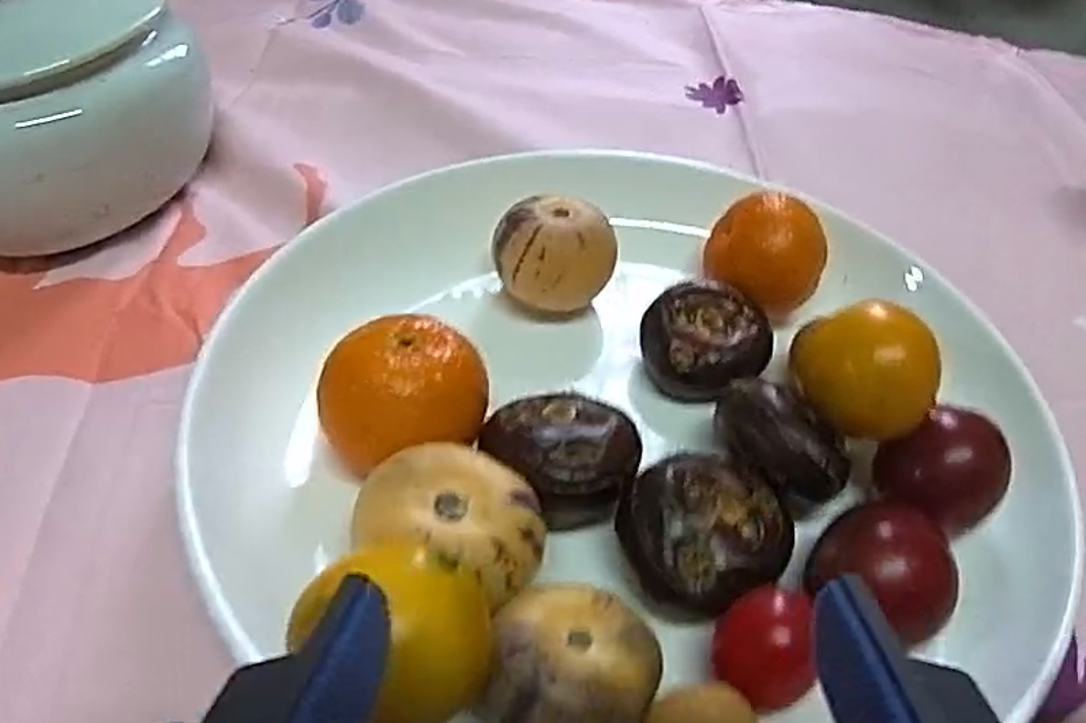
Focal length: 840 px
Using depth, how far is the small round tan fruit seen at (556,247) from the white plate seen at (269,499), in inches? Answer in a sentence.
The distance of the small round tan fruit seen at (556,247) from the white plate seen at (269,499) is about 4.6 in.
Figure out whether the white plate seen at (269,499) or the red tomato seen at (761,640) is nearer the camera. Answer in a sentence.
Looking at the red tomato seen at (761,640) and the white plate seen at (269,499), what sits nearer the lens is the red tomato.
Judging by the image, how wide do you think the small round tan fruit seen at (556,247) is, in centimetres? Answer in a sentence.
To grasp the small round tan fruit seen at (556,247), the gripper must open about 4.1 cm.
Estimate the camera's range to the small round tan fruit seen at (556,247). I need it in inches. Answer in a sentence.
The distance from the camera to the small round tan fruit seen at (556,247) is 10.4 in.
